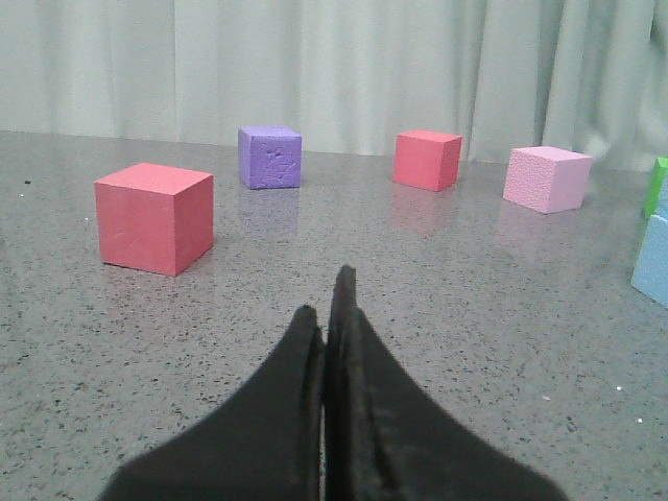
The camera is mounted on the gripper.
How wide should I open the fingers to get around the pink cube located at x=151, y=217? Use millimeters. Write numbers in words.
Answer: eighty-one millimetres
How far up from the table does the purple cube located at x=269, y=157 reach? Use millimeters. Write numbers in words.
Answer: sixty millimetres
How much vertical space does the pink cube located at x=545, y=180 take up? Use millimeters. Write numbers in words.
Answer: fifty-nine millimetres
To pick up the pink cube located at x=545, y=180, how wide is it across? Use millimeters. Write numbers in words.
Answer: eighty-seven millimetres
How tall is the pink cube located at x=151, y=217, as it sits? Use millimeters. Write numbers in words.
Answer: sixty-two millimetres
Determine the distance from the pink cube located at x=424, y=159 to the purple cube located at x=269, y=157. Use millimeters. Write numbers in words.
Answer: one hundred eighty-four millimetres
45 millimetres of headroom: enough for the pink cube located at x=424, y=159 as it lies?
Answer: no
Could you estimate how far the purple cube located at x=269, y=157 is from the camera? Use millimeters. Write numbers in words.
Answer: five hundred sixty-four millimetres
